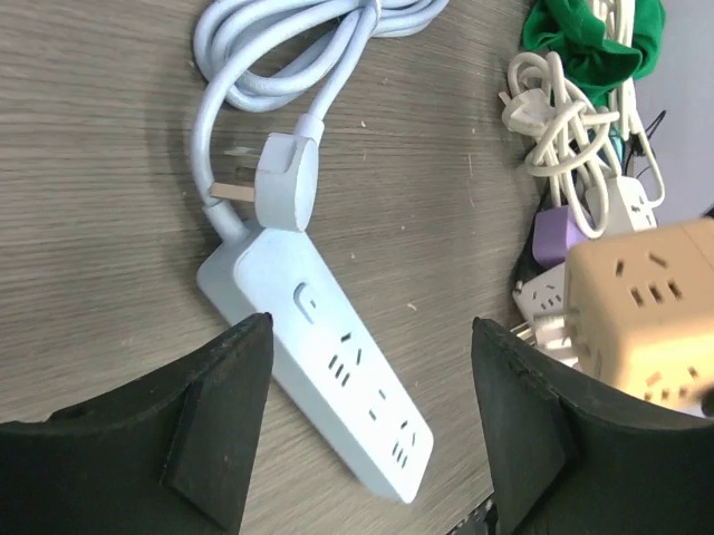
### What translation vector, in centimetres, points from the camera to the socket strip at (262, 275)? Axes: x right, y down, z forward.
[-4.6, 0.2, 19.1]

### Estimate the offset from the camera to the tan cube plug in centimetres, expressed along x right, y down, z forward.
[10.0, 1.8, 15.9]

